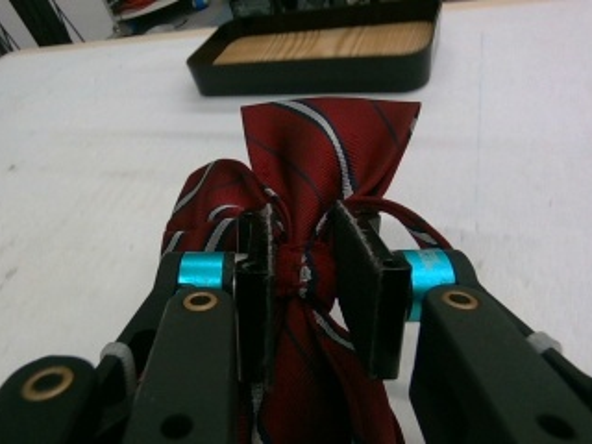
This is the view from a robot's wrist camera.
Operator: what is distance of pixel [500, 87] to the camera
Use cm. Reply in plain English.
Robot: From where the picture was taken, pixel [500, 87] is about 27.6 cm away.
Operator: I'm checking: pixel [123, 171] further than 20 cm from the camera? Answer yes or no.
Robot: yes
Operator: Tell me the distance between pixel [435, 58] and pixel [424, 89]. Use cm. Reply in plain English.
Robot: From pixel [435, 58] to pixel [424, 89] it is 4.6 cm.
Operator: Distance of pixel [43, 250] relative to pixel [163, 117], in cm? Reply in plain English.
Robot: The estimated distance from pixel [43, 250] to pixel [163, 117] is 15.2 cm.
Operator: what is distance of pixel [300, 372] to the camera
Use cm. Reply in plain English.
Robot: Pixel [300, 372] appears at a camera distance of 9.3 cm.
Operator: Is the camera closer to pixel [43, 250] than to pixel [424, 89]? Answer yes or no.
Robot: yes
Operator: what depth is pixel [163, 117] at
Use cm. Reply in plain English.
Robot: By my estimate, pixel [163, 117] is 34.3 cm from the camera.
